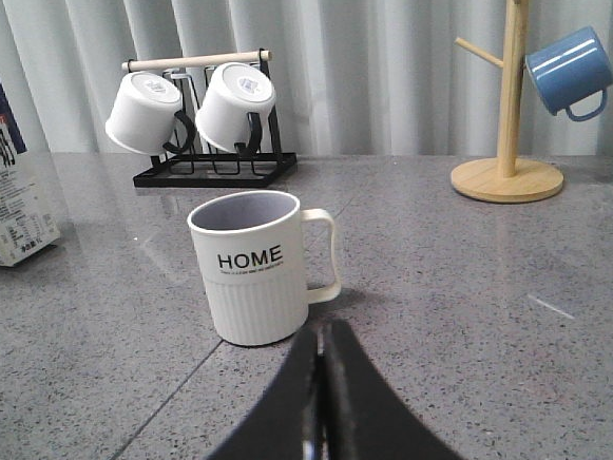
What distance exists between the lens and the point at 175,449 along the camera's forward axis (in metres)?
0.313

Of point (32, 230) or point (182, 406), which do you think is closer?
point (182, 406)

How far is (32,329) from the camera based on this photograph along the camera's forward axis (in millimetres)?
456

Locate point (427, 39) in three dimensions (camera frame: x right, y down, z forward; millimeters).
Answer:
(179, -282, 764)

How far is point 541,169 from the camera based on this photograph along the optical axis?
2.088 ft

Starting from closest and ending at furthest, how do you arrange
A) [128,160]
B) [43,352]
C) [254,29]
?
[43,352]
[254,29]
[128,160]

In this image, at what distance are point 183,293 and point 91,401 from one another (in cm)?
13.8

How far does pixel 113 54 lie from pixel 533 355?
2.959 feet

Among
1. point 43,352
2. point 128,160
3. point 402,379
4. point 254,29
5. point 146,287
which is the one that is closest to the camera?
point 402,379

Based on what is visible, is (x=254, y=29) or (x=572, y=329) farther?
(x=254, y=29)

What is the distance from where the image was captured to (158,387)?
36.6 centimetres

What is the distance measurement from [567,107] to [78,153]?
0.873m

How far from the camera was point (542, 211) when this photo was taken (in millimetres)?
555

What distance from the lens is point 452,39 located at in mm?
761

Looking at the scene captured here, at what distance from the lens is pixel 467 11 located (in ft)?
2.348

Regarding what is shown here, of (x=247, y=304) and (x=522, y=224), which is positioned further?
(x=522, y=224)

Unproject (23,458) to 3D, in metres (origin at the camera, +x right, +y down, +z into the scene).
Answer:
(-0.170, 0.138, 0.321)

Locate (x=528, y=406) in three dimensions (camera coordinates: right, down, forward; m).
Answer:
(0.131, 0.105, 0.311)

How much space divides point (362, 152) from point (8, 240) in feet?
1.779

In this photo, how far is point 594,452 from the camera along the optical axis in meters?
0.277

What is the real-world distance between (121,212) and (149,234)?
106mm

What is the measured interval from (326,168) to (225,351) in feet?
1.440

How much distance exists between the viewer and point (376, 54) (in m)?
0.802
